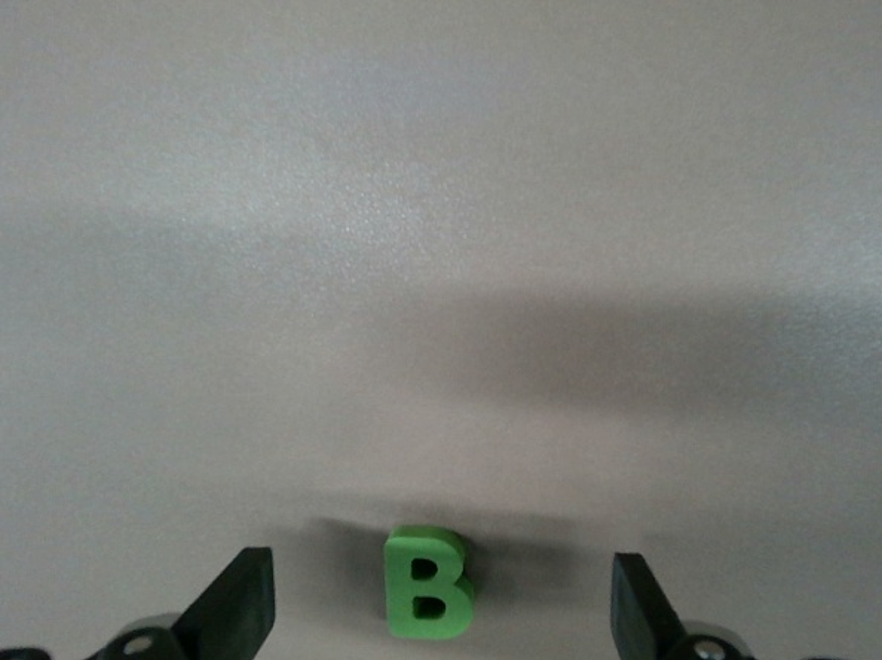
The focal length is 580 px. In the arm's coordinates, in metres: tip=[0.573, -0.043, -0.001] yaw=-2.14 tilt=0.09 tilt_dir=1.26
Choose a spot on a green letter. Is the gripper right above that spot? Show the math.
Green letter: pixel (431, 599)
Spot straight below the gripper: (443, 579)
Gap right in the picture ≈ -0.005 m
Gap up in the picture ≈ -0.008 m
Picture right, in the arm's axes = (cos(yaw), sin(yaw)) = (cos(-2.14), sin(-2.14)) = (-0.539, -0.842)
Picture up, in the arm's axes = (-sin(yaw), cos(yaw)) = (0.842, -0.539)
Move = gap right × picture right + gap up × picture up = -0.005 × (-0.539, -0.842) + (-0.008) × (0.842, -0.539) = (-0.004, 0.009) m
Target = tip + move = (0.573, -0.043) + (-0.004, 0.009) = (0.569, -0.034) m
Length of the move = √((-0.004)² + 0.009²) = 0.010 m
Lined up (within 0.02 m)? 0.010 < 0.02, so yes
